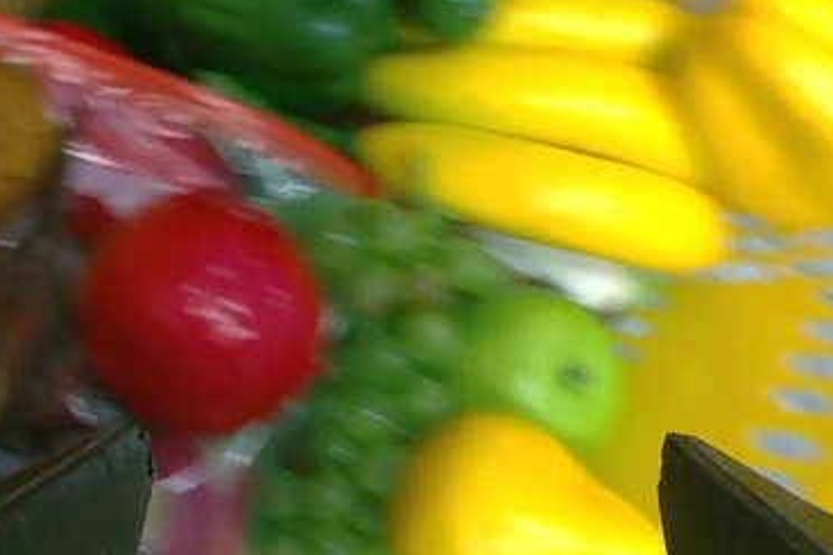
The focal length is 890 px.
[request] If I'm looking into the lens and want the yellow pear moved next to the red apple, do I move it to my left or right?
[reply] right
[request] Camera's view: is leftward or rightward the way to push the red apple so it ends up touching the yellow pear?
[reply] rightward
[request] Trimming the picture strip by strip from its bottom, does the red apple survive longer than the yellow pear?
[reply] yes
